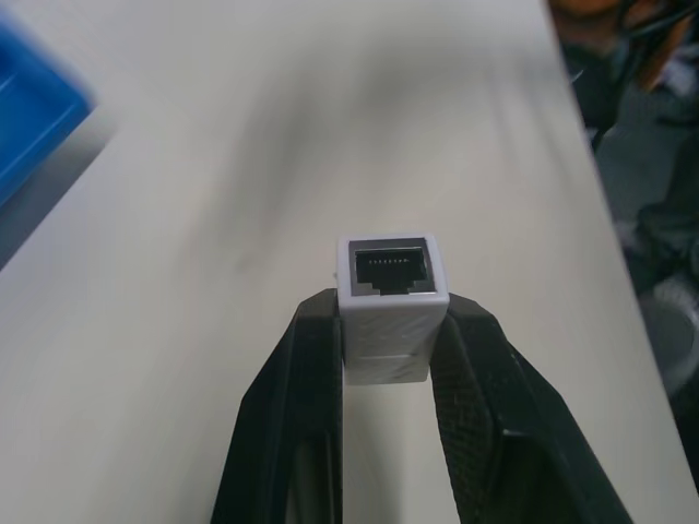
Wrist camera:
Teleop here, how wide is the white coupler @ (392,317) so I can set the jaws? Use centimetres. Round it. Approx. 2 centimeters
